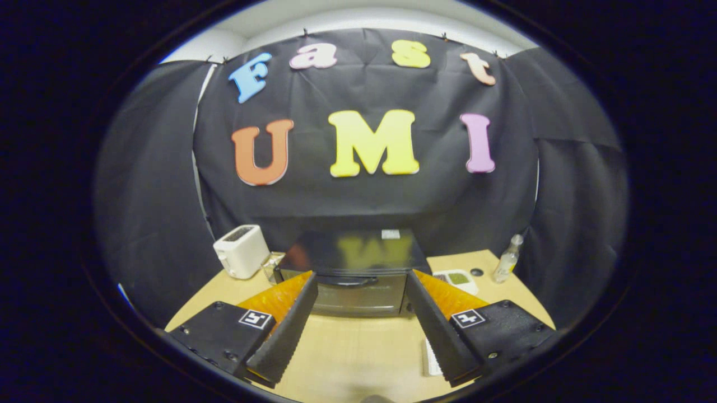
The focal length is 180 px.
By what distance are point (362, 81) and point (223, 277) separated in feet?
3.497

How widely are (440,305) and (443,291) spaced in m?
0.019

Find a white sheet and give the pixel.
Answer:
(432, 358)

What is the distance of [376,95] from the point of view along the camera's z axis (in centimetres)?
60.3

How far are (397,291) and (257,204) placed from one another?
0.665m

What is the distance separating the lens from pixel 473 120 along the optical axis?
583 millimetres

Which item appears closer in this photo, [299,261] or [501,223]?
[299,261]

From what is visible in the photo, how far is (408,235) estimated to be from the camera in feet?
1.498

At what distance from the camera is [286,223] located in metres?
0.694

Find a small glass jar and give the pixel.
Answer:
[272,265]

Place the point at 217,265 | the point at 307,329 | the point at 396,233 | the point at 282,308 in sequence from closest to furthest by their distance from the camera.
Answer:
the point at 282,308 → the point at 307,329 → the point at 396,233 → the point at 217,265

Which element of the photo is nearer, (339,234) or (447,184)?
(339,234)

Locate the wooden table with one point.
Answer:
(348, 346)

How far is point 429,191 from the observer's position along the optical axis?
67.3cm

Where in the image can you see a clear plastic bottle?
(508,258)

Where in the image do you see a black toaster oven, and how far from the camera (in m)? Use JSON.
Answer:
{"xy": [354, 263], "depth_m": 0.346}

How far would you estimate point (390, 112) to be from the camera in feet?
2.040

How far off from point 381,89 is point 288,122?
41.5 centimetres

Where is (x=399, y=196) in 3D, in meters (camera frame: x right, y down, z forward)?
(0.138, -0.033, 0.684)

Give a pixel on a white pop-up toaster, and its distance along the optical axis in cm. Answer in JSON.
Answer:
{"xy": [241, 251], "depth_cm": 47.5}

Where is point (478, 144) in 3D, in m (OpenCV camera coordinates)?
(0.486, -0.291, 0.606)

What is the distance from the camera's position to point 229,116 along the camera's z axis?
1.933 feet

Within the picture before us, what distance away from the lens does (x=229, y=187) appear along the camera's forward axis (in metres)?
0.654
